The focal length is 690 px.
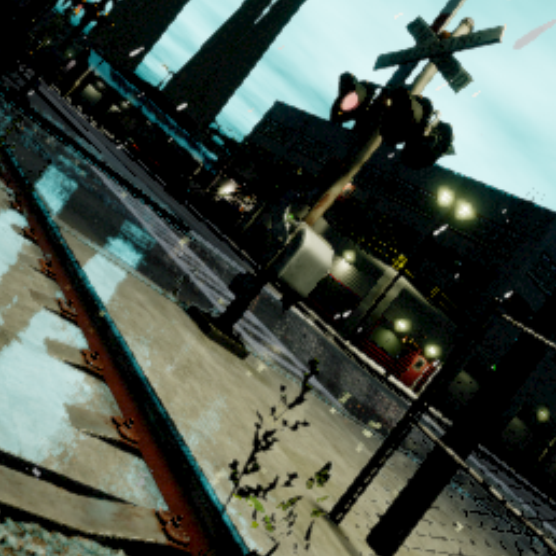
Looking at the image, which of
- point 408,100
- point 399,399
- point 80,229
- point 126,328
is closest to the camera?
point 126,328

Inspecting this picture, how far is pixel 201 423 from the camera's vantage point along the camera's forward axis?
5.08 m

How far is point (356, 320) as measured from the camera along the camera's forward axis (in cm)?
3952

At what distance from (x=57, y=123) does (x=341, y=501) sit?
22112 millimetres

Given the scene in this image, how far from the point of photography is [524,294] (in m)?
45.4

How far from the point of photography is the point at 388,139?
26.4ft

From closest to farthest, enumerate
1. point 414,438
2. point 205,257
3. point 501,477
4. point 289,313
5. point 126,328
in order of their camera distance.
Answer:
point 126,328 < point 414,438 < point 205,257 < point 289,313 < point 501,477

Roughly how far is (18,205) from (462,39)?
18.1 feet

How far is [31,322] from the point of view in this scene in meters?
4.38

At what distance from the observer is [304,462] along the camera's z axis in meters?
6.32

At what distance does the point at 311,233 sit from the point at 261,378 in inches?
73.2

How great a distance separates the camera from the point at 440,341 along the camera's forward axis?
43.3 m

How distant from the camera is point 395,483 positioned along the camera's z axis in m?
8.76

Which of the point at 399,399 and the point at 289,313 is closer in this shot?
the point at 289,313

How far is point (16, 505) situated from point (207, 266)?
18.3 m

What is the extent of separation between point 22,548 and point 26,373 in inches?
50.5

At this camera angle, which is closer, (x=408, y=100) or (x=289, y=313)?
(x=408, y=100)

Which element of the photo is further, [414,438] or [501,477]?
[501,477]

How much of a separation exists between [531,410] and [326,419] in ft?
153

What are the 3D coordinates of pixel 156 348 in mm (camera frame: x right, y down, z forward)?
(-1024, 564, 6081)

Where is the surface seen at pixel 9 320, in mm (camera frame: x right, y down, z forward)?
(-1541, 217, 4148)

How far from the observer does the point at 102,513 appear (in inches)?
117

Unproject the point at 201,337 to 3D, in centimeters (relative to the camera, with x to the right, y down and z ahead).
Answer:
(-85, 63, 807)
